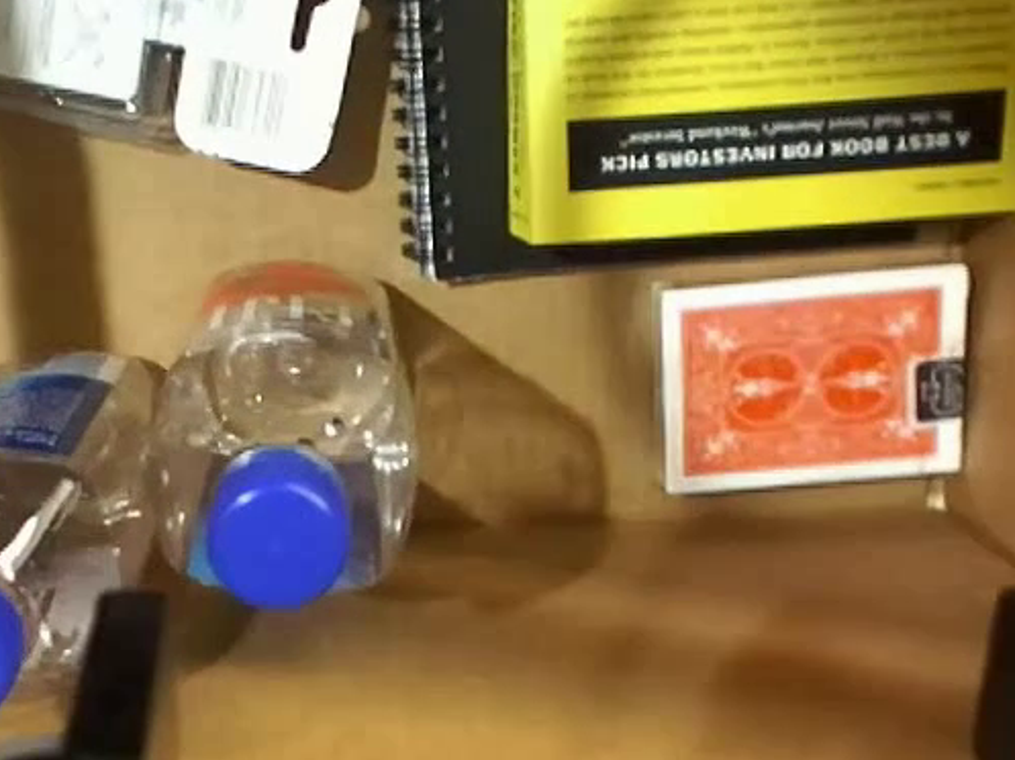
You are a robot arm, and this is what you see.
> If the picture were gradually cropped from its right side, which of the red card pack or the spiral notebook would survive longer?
The spiral notebook
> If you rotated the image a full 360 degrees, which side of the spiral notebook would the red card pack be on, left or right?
Right
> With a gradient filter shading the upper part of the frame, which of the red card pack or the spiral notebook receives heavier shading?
The spiral notebook
